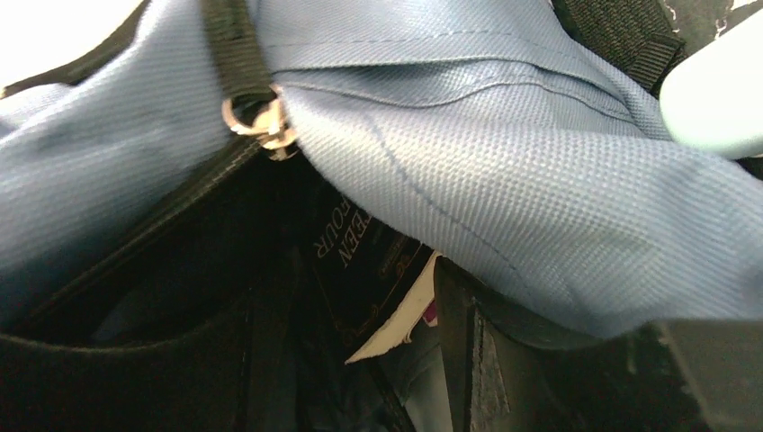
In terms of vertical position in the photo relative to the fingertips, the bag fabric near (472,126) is further up.
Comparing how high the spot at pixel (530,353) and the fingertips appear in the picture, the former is lower.
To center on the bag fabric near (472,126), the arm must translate right.
